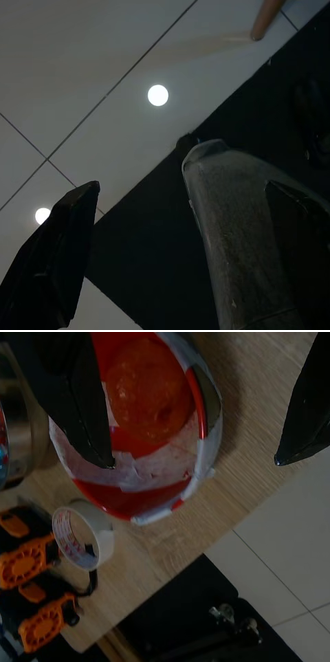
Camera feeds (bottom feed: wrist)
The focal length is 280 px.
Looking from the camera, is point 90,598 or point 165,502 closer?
point 165,502

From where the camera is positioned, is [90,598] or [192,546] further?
[90,598]

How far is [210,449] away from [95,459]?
0.380 ft

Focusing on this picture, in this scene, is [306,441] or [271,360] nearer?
[306,441]

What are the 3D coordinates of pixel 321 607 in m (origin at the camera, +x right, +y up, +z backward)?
(0.543, -0.385, -0.957)

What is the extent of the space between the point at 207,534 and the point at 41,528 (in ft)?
1.011

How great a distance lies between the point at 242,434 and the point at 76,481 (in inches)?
5.94

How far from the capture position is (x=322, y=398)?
0.245 ft

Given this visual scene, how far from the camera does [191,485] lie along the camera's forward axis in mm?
200

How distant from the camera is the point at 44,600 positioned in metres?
0.487

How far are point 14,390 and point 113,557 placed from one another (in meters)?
0.251

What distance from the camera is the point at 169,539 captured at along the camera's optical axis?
33.9cm

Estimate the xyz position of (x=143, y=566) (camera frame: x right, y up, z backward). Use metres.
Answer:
(-0.029, -0.095, -0.385)

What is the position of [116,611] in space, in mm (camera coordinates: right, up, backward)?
(-81, -192, -470)

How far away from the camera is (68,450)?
0.796 ft

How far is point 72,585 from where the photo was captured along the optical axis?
20.42 inches

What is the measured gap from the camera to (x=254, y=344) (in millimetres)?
207

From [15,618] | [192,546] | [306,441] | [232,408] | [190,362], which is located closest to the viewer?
[306,441]

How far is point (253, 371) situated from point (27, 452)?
25.3 centimetres

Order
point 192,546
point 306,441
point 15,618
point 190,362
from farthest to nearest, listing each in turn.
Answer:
point 15,618 > point 192,546 > point 190,362 > point 306,441

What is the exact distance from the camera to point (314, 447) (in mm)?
86

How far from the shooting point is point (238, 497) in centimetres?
26.6

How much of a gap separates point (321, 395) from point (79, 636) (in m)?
0.641
